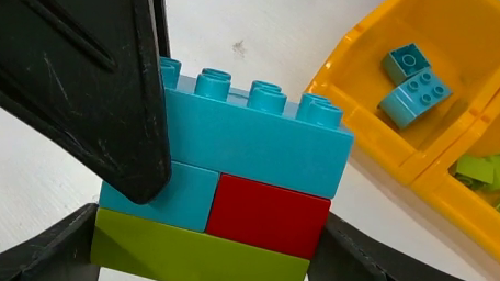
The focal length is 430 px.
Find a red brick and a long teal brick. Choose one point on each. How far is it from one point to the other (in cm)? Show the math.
Red brick: at (269, 213), depth ≈ 12.1 cm
Long teal brick: at (260, 138), depth ≈ 11.6 cm
Offset in the image plane ≈ 2.1 cm
Depth offset = 12.1 - 11.6 = 0.5 cm
Total distance = √(offset in the image plane² + depth offset²) = √(2.1² + 0.5²) = 2.2 cm
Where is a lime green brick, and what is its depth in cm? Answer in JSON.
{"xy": [200, 262], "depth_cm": 12.7}
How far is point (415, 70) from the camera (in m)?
0.427
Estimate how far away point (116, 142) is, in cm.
11.0
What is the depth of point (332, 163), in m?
0.117
